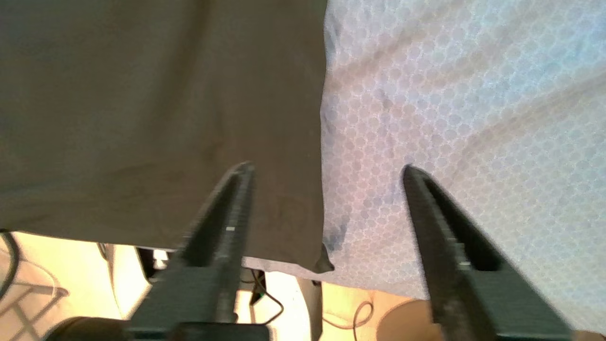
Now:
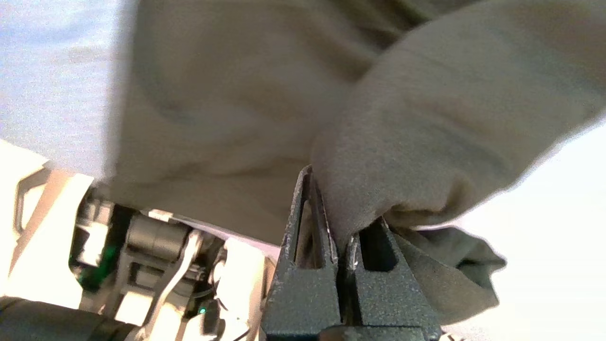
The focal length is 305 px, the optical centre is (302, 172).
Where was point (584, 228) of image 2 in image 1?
[538, 151]
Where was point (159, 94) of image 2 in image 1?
out of view
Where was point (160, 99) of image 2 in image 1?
out of view
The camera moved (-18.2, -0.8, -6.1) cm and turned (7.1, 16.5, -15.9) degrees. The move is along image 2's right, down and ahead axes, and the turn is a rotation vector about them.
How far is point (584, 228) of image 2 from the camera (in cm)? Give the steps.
Match in image 1: (538, 151)
Lens distortion: too large to triangulate
Estimated depth ≈ 28.0 cm
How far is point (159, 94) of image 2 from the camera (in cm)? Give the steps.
Match in image 1: out of view, so can't triangulate
Estimated depth ≈ 21.4 cm
